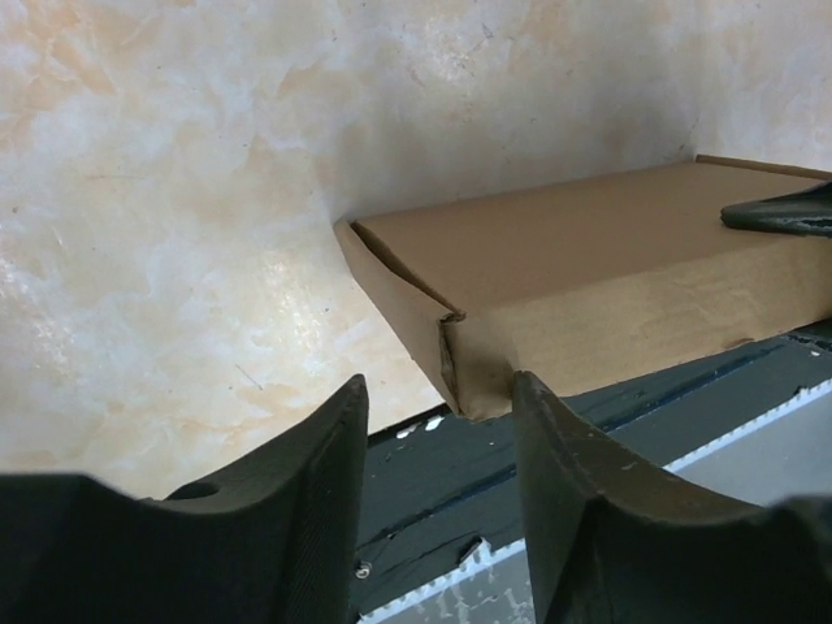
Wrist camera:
1. Is the gap between the fingertips and the plain brown cardboard box near (585,282) smaller than 3 cm? Return a boolean.
false
